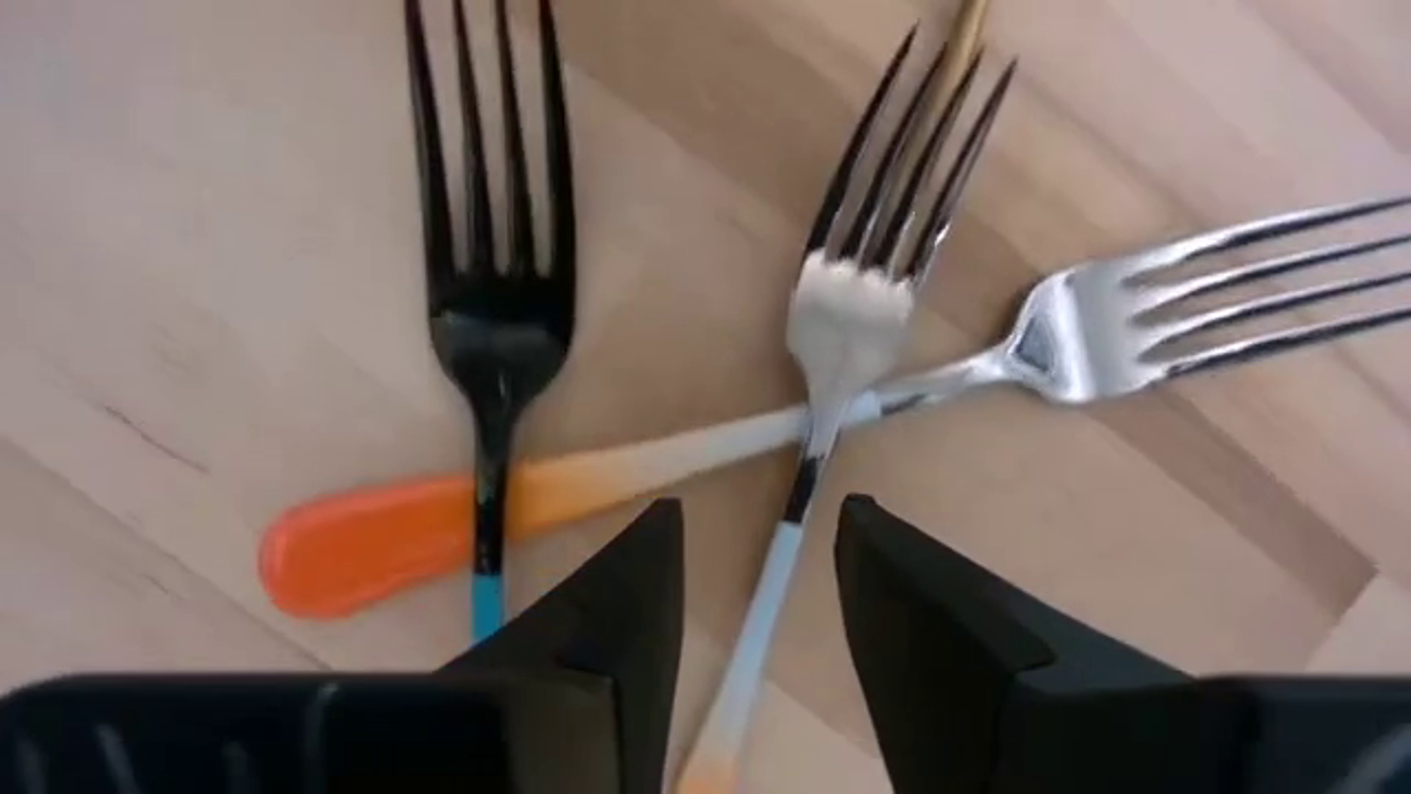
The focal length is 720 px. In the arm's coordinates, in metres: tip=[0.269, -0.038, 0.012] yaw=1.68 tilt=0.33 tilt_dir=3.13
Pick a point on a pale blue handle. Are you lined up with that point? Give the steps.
Pale blue handle: pixel (768, 589)
Spot straight below the gripper: (751, 497)
Error right in the image ≈ 0.003 m
Error up in the image ≈ -0.017 m
Image right, in the arm's axes = (cos(yaw), sin(yaw)) = (cos(1.68), sin(1.68)) = (-0.109, 0.994)
Image up, in the arm's axes = (-sin(yaw), cos(yaw)) = (-0.994, -0.109)
Move = error right · image right + error up · image up = 0.003 · (-0.109, 0.994) + (-0.017) · (-0.994, -0.109) = (0.017, 0.005) m
New position = tip + move = (0.269, -0.038) + (0.017, 0.005) = (0.286, -0.033) m
Length of the move = √(0.017² + 0.005²) = 0.018 m
Lined up (within 0.02 m)? 0.018 < 0.02, so yes
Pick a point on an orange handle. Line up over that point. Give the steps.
Orange handle: pixel (664, 468)
Spot straight below the gripper: (751, 497)
Error right in the image ≈ -0.015 m
Error up in the image ≈ 0.006 m
Image right, in the arm's axes = (cos(yaw), sin(yaw)) = (cos(1.68), sin(1.68)) = (-0.109, 0.994)
Image up, in the arm's axes = (-sin(yaw), cos(yaw)) = (-0.994, -0.109)
Move = error right · image right + error up · image up = -0.015 · (-0.109, 0.994) + 0.006 · (-0.994, -0.109) = (-0.004, -0.016) m
New position = tip + move = (0.269, -0.038) + (-0.004, -0.016) = (0.265, -0.054) m
Length of the move = √((-0.004)² + (-0.016)²) = 0.016 m
Lined up to begin with (within 0.02 m)? 0.016 < 0.02, so yes
